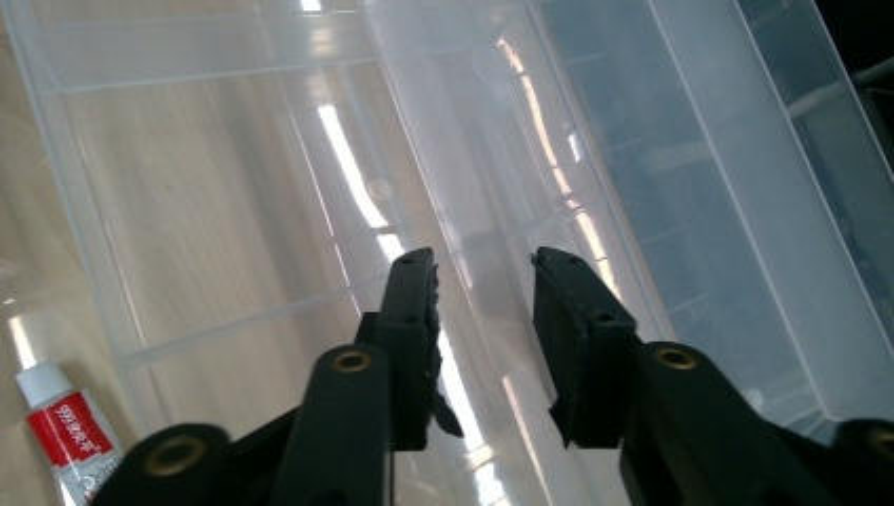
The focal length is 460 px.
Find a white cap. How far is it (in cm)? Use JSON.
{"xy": [45, 384], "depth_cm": 19.5}
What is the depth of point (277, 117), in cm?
27.5
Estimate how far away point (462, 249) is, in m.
0.30
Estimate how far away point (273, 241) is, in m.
0.26
